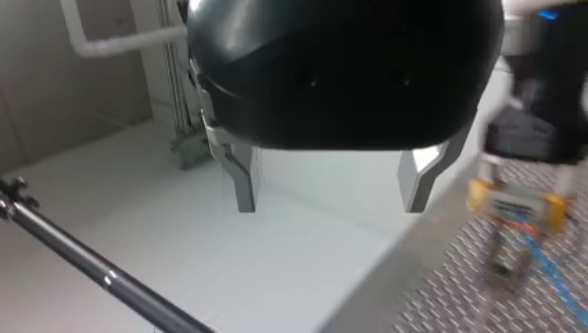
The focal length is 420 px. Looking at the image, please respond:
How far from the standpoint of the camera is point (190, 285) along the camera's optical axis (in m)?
1.449

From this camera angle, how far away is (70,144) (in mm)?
2306

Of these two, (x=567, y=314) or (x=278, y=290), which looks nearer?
(x=567, y=314)

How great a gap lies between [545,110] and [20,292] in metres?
1.629

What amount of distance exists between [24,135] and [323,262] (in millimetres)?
1629

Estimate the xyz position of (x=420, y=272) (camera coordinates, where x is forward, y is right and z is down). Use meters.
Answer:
(0.484, 0.141, 0.111)

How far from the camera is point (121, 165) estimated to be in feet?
7.205

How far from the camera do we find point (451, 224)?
568 mm

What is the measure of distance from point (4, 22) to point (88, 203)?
2.930 ft

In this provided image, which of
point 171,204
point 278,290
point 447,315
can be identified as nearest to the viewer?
point 447,315

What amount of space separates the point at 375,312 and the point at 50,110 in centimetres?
224.6

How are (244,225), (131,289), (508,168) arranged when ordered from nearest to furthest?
(131,289) < (508,168) < (244,225)

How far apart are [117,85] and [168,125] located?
372 mm

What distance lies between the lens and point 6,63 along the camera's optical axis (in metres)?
1.937

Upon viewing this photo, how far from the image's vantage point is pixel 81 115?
7.601 ft

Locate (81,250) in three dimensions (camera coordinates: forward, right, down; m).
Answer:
(0.552, -0.282, 0.097)

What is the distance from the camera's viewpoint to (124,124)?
8.399 ft

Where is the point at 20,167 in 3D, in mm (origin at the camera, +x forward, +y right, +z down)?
(2111, -1384, -43)

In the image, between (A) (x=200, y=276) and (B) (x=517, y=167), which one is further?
(A) (x=200, y=276)

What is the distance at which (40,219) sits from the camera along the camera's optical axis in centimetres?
61.0

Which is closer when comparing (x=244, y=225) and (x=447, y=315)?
(x=447, y=315)

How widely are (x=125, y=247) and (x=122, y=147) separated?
3.081 ft

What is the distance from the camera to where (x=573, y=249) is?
52.0 centimetres
